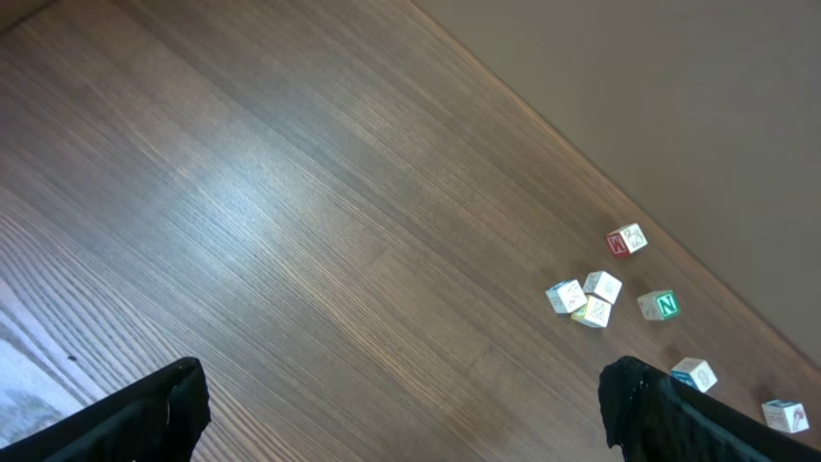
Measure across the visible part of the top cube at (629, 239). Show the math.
True size: about 4.2 cm
Edge pixels: (611, 248), (642, 233)
Apparent size = sqrt((642 - 611)^2 + (248 - 233)^2) = 34 px
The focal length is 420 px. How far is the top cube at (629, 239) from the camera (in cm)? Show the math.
Distance from the camera = focal length * true size / apparent size = 420 * 4.2 / 34 = 51.9 cm
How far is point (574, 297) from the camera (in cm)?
49.3
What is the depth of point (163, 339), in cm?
42.0
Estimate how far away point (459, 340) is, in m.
0.48
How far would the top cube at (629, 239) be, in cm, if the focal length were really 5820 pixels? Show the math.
Distance from the camera = focal length * true size / apparent size = 5820 * 4.2 / 34 = 718.9 cm
